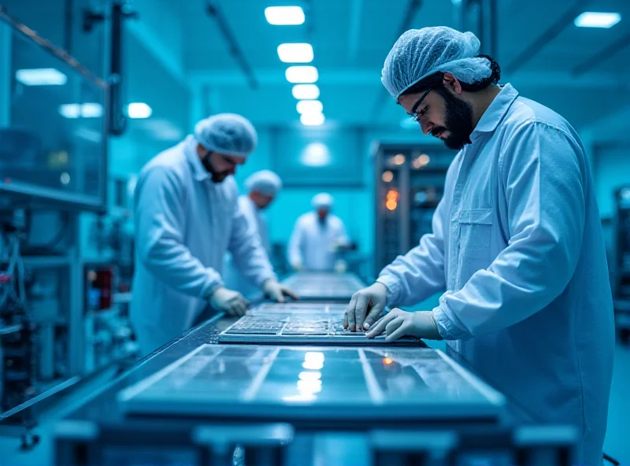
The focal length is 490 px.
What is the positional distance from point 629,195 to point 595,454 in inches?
319

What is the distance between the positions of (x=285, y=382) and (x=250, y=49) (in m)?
5.62

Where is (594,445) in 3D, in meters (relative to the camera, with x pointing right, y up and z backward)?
(0.59, -0.44, -1.03)

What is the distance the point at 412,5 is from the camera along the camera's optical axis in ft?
13.1

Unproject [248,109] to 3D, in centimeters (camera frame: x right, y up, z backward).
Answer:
(-107, 199, -793)

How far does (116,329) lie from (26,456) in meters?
1.73

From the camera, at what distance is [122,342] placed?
4.11 metres

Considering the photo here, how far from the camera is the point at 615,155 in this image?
29.2ft

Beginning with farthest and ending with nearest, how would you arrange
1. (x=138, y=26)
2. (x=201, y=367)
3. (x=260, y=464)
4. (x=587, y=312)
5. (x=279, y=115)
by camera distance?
1. (x=279, y=115)
2. (x=138, y=26)
3. (x=587, y=312)
4. (x=201, y=367)
5. (x=260, y=464)

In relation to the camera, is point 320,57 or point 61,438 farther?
point 320,57

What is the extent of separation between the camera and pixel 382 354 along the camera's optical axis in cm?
89

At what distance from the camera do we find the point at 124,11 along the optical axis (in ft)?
9.39

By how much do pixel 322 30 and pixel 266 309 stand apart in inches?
177

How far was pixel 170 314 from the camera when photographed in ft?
6.22

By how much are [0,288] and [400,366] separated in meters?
2.46

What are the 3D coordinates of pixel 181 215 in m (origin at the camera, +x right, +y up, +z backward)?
(-0.50, 0.07, -1.85)

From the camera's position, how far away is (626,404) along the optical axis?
3070 millimetres

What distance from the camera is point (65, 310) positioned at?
320cm

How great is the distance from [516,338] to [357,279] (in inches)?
72.9

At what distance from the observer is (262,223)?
3986mm

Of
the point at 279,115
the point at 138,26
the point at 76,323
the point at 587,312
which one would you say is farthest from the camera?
the point at 279,115

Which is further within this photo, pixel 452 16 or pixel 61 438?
pixel 452 16

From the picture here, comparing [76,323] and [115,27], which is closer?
[115,27]
